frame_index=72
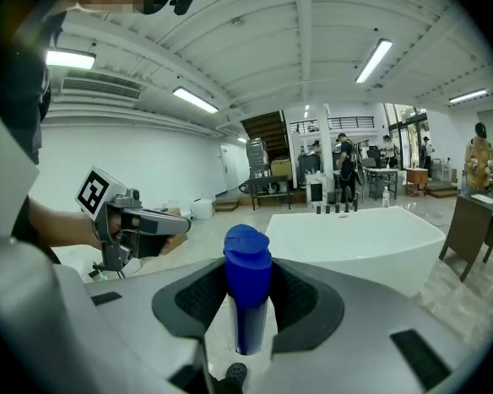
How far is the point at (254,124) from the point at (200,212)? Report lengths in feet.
I get 11 ft.

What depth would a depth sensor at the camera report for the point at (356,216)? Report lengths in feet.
Approximately 3 ft.

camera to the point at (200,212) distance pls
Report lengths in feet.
About 11 ft.

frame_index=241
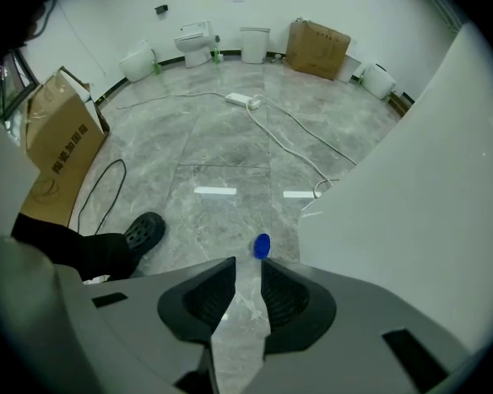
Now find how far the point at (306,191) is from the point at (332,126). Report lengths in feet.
My estimate is 2 ft.

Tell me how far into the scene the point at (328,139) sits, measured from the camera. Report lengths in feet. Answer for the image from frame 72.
Estimated at 9 ft.

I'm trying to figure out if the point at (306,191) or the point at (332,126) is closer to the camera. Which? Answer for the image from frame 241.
The point at (306,191) is closer to the camera.

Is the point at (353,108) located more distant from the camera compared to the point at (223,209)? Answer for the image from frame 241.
yes

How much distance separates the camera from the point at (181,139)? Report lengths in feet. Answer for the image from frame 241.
2 ft from the camera.

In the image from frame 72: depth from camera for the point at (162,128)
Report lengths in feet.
8 ft from the camera.

